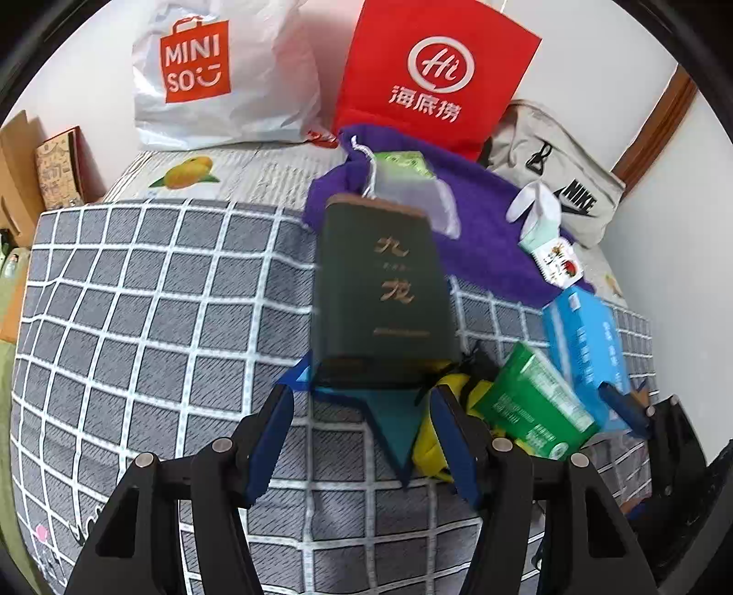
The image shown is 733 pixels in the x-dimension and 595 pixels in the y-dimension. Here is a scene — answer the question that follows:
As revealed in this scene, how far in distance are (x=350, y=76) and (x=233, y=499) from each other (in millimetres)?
412

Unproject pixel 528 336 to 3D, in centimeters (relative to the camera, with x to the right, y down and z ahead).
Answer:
(17.3, 1.9, 25.4)

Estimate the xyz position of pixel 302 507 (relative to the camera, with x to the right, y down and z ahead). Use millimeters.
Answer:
(-33, 107, 131)

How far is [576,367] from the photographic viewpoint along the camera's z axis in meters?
0.209

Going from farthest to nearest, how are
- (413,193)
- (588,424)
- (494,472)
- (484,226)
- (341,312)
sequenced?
1. (484,226)
2. (413,193)
3. (588,424)
4. (341,312)
5. (494,472)

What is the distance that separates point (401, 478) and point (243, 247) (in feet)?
0.667

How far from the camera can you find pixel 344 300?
0.144 meters

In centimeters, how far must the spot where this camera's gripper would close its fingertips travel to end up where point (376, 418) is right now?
5.9

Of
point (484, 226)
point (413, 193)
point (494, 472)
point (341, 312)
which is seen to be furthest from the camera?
point (484, 226)

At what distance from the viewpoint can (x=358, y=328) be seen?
13.8cm

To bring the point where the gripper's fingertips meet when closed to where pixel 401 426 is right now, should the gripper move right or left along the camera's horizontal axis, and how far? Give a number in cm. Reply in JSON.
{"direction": "right", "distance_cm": 2.7}

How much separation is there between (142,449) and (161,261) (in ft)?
0.468

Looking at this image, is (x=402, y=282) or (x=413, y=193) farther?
(x=413, y=193)

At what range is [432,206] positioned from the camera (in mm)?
277

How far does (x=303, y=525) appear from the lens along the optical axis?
0.125m

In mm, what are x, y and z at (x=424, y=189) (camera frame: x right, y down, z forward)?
(69, -142, 283)

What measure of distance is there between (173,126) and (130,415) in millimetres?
316

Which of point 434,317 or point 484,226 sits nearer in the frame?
point 434,317

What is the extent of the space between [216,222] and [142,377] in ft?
0.439

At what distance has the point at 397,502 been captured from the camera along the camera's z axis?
0.496 feet

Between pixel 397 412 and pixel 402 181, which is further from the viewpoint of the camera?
pixel 402 181

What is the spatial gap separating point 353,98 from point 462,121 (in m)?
0.154

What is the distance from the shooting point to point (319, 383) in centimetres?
17.4

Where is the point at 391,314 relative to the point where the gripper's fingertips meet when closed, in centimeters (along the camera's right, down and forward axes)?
(1.5, -3.7, 1.5)

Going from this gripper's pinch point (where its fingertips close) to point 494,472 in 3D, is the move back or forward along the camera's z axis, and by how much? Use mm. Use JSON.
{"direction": "back", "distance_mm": 65}

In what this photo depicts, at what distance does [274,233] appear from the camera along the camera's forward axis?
21.0cm

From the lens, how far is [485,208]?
0.341 metres
